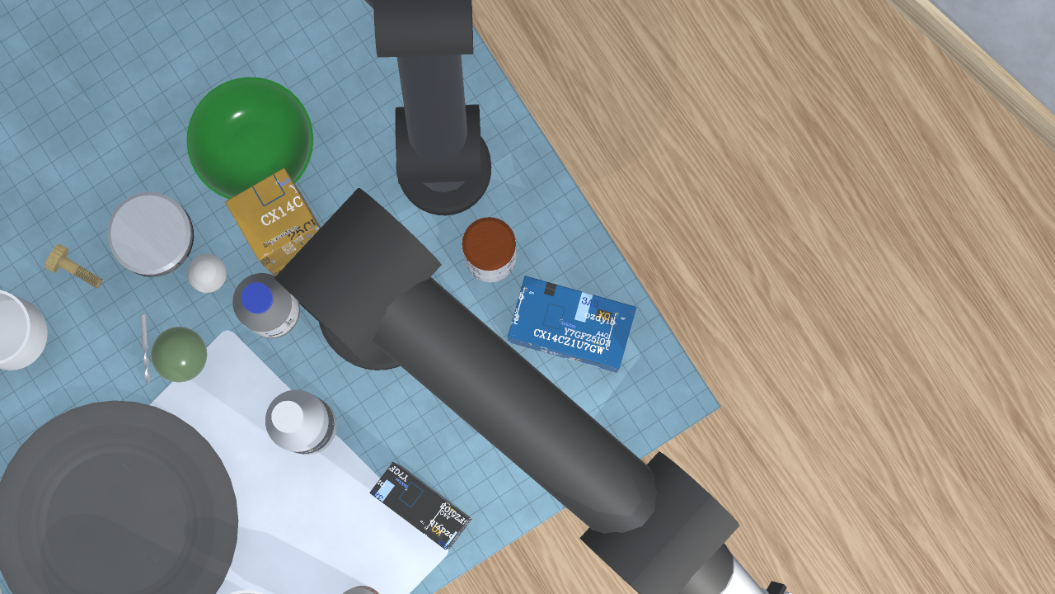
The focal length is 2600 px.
The range from the camera to the bowl @ 248,135 is nine feet.
In this image, the depth of the surface at 437,94 is roughly eight feet.
In this image, the depth of the box @ 420,506 is roughly eight feet.
Relative to the camera, the bottle @ 265,306 sits at a depth of eight feet.
From the lens, the surface at 83,539 is about nine feet away.
Looking at the surface at 248,77 and the surface at 1002,177, what sits nearer the lens is the surface at 248,77.
The distance from the camera to the surface at 382,134 comes out to nine feet.
